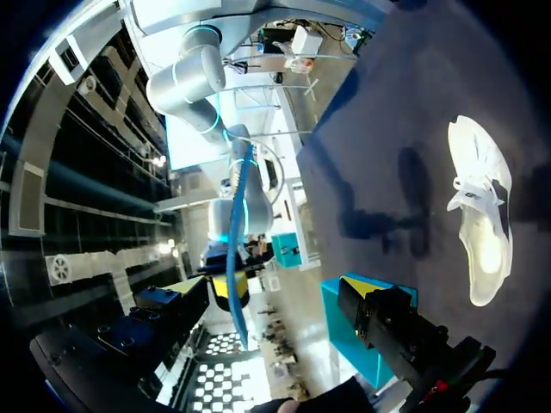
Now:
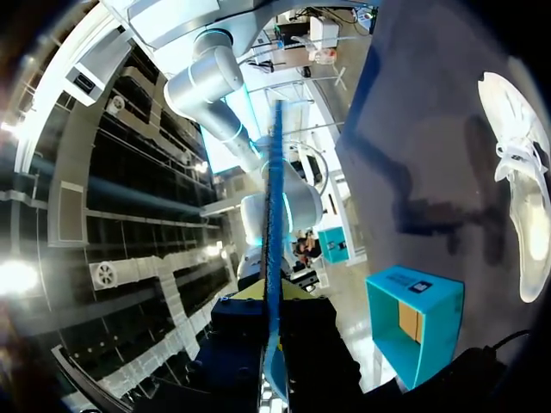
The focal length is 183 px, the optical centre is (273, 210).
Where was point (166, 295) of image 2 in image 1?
[119, 293]
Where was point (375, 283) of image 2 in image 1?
[331, 288]
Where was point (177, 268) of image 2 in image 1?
[130, 265]
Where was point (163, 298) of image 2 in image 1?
[116, 296]
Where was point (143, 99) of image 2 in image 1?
[114, 83]
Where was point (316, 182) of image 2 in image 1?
[271, 187]
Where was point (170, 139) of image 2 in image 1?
[132, 129]
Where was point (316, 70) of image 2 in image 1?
[288, 78]
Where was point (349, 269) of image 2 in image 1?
[301, 274]
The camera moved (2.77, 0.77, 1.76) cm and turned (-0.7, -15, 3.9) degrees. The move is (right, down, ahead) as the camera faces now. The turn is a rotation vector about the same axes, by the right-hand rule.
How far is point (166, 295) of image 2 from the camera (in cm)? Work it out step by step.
Match in image 1: (119, 293)
Lens distortion: too large to triangulate
Estimated depth ≈ 428.0 cm
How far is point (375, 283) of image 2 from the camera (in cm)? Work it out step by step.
Match in image 1: (331, 288)
Lens distortion: too large to triangulate
Estimated depth ≈ 48.6 cm
